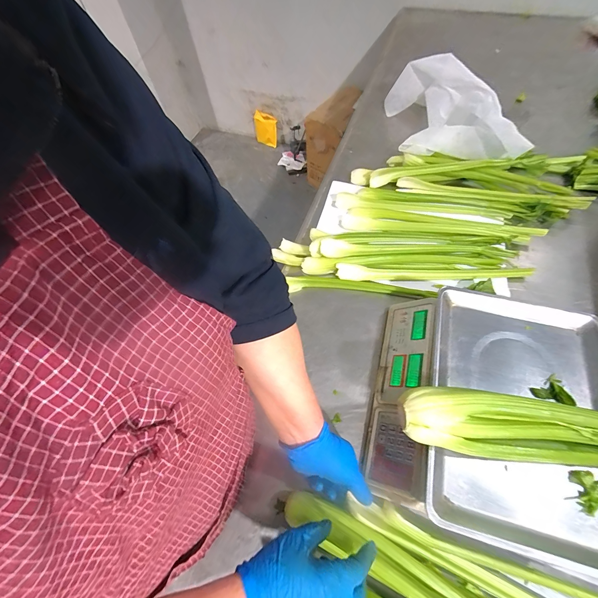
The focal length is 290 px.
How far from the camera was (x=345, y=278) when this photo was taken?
2.077 ft

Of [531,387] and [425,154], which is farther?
[425,154]

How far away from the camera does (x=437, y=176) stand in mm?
748

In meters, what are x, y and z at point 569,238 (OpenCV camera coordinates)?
(0.619, -0.140, 0.673)

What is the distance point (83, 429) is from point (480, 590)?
53.8cm

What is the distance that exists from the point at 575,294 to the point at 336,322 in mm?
507

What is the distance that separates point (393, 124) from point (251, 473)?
3.241 ft

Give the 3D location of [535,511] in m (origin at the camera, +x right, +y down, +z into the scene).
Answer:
(0.292, 0.262, 0.363)

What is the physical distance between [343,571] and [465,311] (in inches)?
15.37

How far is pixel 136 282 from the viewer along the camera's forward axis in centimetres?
16.3

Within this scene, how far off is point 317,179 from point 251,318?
1.71 metres

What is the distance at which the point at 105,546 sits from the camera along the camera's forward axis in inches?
6.96

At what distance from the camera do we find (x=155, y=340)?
17.8 cm

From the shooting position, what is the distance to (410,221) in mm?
687

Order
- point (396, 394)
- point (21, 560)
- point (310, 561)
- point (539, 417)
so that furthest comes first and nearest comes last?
point (396, 394) → point (539, 417) → point (310, 561) → point (21, 560)

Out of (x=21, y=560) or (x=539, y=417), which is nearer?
(x=21, y=560)

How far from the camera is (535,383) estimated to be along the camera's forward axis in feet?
1.42

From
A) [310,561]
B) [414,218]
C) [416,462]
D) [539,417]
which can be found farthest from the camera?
[414,218]

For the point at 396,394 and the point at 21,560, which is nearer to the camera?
the point at 21,560

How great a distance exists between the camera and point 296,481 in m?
0.47

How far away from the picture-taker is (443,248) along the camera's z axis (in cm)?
63.8

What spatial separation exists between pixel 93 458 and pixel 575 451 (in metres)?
0.49

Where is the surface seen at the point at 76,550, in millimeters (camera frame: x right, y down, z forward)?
(-120, 135, 158)
